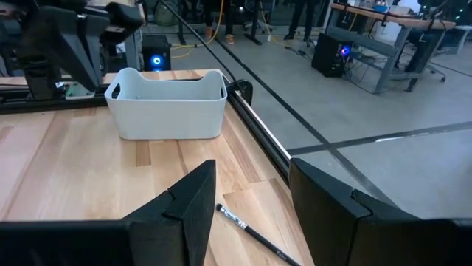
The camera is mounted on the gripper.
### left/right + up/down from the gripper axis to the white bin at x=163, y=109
left 127 millimeters, then down 44 millimeters

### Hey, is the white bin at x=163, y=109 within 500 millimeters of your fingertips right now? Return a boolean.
true

